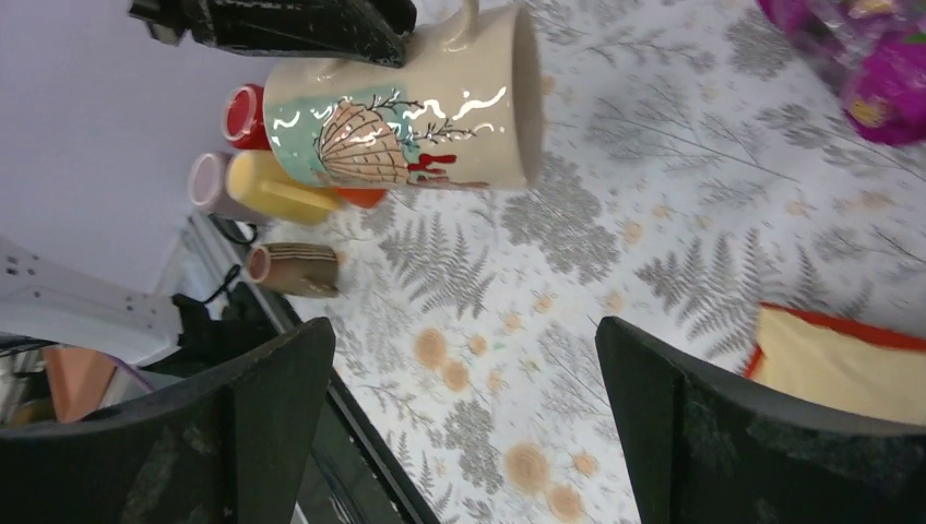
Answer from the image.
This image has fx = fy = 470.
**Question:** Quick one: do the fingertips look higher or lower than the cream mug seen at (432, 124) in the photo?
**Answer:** lower

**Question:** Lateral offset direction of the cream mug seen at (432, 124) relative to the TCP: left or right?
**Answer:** left

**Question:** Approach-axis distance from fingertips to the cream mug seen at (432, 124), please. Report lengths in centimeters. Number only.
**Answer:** 10.9

